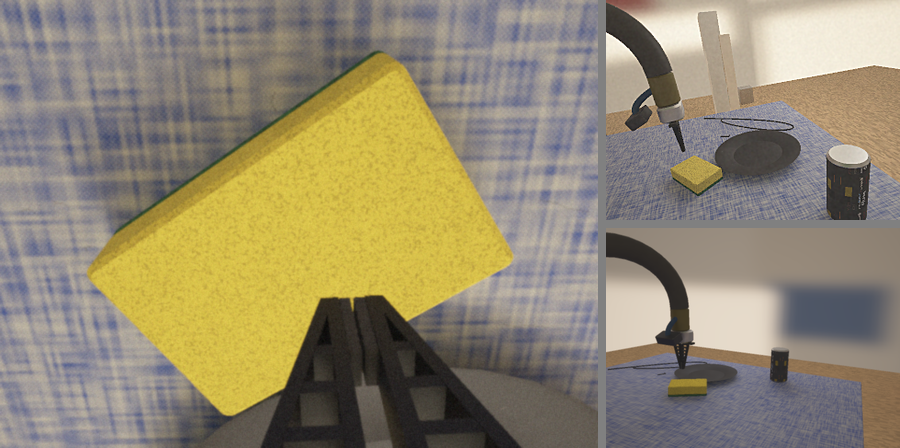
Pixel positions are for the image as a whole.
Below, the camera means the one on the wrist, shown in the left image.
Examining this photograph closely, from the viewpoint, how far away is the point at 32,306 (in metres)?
0.200

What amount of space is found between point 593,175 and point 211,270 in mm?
135

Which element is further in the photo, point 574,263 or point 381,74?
point 574,263

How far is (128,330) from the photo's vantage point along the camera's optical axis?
0.205 metres

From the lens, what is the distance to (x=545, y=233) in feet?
0.619

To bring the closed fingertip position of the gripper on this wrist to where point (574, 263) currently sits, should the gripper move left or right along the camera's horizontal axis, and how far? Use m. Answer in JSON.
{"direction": "right", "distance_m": 0.092}

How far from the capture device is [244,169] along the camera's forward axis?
0.145 metres

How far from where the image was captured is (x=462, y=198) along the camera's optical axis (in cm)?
14.9

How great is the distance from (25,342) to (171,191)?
92mm

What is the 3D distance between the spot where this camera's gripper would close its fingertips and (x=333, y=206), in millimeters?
47

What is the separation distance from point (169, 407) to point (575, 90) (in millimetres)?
199

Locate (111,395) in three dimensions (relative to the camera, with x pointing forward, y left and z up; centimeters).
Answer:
(21.9, 8.0, -7.3)

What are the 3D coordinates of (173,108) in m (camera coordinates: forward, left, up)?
(0.169, 0.041, 0.038)

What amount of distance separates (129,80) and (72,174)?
1.57 inches

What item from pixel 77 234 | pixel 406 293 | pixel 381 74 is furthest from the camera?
pixel 77 234

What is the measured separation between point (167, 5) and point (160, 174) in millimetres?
54

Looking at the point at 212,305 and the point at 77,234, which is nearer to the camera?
the point at 212,305

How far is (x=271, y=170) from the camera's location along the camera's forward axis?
145 millimetres

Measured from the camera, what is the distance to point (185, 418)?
225 mm

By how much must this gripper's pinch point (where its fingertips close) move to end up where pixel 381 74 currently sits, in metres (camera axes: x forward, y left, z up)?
(0.027, -0.010, 0.058)

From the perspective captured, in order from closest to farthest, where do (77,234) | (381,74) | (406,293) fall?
(381,74)
(406,293)
(77,234)

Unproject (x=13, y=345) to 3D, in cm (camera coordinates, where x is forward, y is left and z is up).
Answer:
(20.8, 11.5, -4.9)

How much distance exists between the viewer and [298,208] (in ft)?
0.492

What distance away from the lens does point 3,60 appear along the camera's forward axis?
0.162m

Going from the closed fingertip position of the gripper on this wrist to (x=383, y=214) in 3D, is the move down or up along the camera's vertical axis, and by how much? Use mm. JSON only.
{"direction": "up", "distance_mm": 21}

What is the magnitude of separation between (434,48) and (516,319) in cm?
11.2
